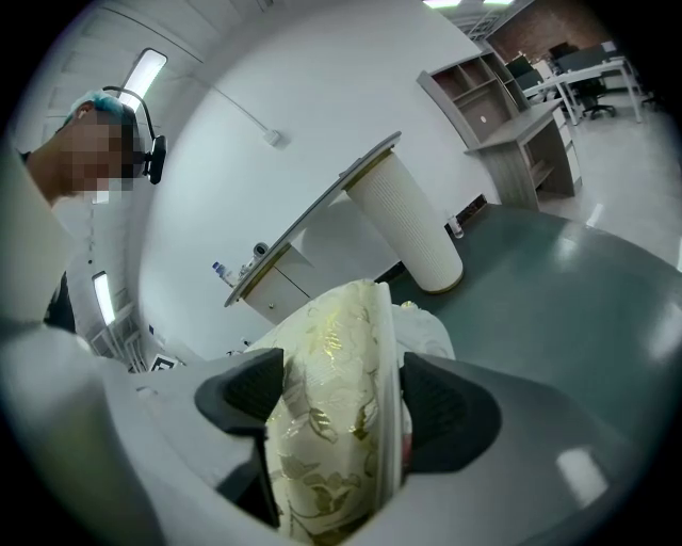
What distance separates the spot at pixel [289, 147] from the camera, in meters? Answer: approximately 0.951 m
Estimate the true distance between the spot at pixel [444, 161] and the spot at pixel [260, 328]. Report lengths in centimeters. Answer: approximately 227.2 cm
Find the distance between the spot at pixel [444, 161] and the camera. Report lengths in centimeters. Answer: approximately 89.8 cm
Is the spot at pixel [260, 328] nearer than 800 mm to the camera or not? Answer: no
